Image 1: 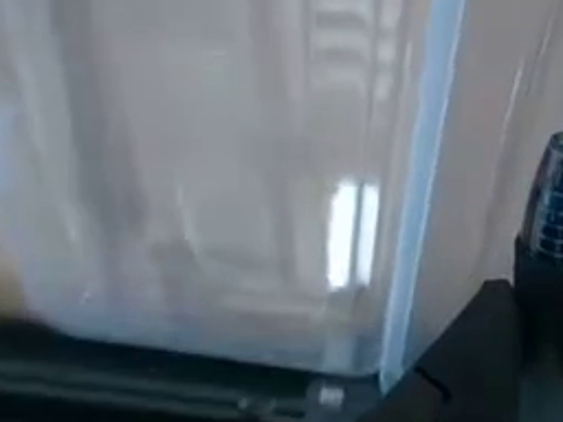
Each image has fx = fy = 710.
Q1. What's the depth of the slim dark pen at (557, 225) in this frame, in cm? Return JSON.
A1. {"answer_cm": 8.4}

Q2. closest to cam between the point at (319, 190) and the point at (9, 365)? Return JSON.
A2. {"answer": "point at (319, 190)"}

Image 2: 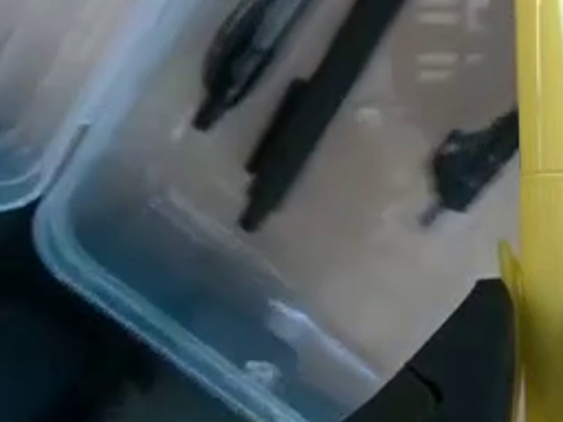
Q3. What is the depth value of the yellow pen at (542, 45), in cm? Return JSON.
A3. {"answer_cm": 9.4}

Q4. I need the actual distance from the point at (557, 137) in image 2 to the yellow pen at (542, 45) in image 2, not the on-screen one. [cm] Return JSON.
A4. {"answer_cm": 1.3}

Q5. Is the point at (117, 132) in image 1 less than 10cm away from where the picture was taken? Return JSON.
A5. {"answer": false}

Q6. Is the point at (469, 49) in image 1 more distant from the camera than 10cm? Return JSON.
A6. {"answer": true}

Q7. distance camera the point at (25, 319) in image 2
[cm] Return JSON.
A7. {"answer_cm": 19.1}

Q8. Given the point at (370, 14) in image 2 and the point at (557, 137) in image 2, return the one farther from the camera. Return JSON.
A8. {"answer": "point at (370, 14) in image 2"}

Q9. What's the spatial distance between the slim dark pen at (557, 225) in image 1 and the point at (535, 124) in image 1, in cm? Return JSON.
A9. {"answer_cm": 11.2}

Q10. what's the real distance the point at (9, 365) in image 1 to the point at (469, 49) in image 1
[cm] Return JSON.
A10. {"answer_cm": 21.5}

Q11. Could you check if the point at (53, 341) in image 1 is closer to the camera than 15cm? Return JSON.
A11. {"answer": false}

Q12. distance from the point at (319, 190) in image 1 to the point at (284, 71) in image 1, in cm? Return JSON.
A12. {"answer_cm": 4.2}

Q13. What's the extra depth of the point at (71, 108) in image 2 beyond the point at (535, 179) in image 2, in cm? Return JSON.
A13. {"answer_cm": 10.6}

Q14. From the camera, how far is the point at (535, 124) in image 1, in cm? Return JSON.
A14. {"answer_cm": 18.7}

